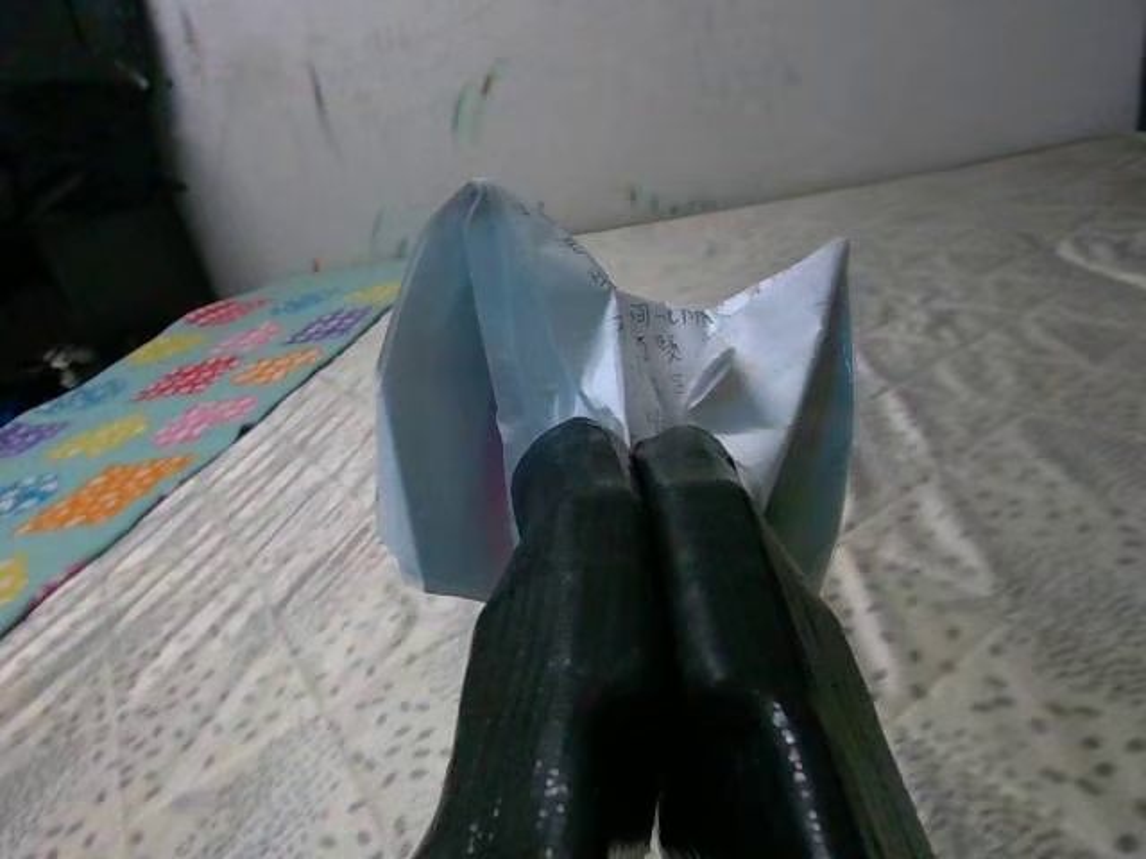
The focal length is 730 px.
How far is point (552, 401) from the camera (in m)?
0.117
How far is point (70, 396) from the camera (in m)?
1.114
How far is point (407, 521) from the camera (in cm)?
11.1
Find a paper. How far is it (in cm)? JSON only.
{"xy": [539, 396], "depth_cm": 11.8}
